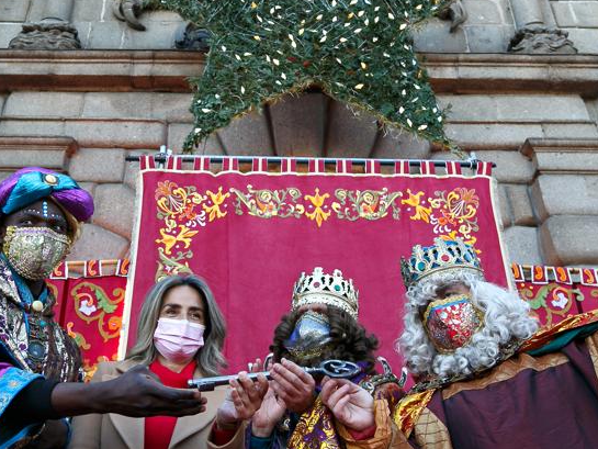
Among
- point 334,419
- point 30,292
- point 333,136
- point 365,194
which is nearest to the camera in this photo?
point 334,419

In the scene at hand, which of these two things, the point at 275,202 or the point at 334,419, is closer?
the point at 334,419

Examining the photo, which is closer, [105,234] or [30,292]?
[30,292]

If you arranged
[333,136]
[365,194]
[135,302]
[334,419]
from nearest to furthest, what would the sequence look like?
[334,419]
[135,302]
[365,194]
[333,136]

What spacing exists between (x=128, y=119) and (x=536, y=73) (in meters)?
3.31

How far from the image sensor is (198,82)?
4.97 metres

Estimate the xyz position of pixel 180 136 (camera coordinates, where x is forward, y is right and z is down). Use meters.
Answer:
(5.65, -0.91, -0.67)

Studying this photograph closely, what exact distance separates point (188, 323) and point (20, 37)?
175 inches

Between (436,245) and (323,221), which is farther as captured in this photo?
(323,221)

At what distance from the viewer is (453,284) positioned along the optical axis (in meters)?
2.48

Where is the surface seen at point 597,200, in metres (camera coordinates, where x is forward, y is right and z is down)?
(5.53, 2.18, -0.18)

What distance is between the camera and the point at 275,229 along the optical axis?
4521mm

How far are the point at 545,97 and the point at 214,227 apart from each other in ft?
10.6

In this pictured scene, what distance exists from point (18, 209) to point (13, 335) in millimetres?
447

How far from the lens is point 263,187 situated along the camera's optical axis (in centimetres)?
470

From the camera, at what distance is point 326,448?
1.99 metres

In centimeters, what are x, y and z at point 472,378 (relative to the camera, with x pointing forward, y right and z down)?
(232, 54, 48)

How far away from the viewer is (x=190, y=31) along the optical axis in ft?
20.2

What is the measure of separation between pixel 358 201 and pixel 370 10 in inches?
55.8

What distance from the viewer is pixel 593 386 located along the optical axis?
7.04 feet

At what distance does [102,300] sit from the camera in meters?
4.20

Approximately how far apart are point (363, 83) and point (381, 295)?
1.51 m

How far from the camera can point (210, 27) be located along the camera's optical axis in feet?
17.0
